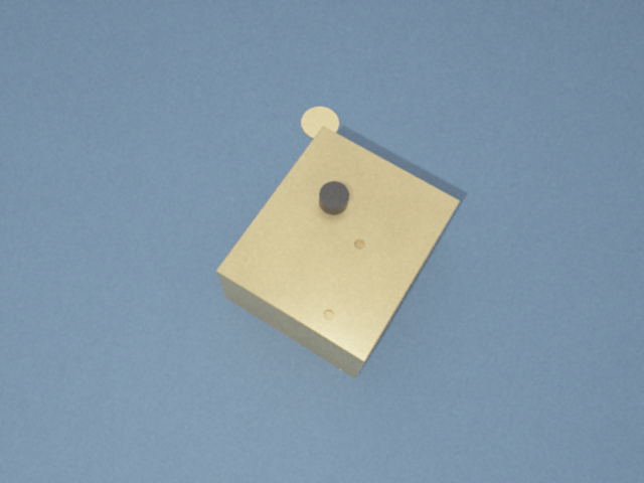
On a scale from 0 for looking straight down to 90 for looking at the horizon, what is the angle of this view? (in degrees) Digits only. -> 23
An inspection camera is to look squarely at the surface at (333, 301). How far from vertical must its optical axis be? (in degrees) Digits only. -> 0
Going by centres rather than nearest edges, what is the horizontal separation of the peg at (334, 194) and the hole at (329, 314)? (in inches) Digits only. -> 2.5
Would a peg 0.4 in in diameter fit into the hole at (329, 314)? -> Nope.
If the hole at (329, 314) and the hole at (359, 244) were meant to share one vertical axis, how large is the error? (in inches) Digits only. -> 1.7
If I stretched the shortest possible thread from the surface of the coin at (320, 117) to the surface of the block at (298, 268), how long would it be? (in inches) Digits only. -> 0.8
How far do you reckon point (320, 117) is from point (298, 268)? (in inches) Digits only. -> 5.3
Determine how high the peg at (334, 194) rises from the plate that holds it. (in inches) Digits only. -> 0.3
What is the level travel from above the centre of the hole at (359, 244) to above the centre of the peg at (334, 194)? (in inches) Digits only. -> 1.1
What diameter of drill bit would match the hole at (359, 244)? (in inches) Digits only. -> 0.2
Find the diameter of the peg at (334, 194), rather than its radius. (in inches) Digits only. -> 0.6
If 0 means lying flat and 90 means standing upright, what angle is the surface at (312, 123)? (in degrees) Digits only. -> 0
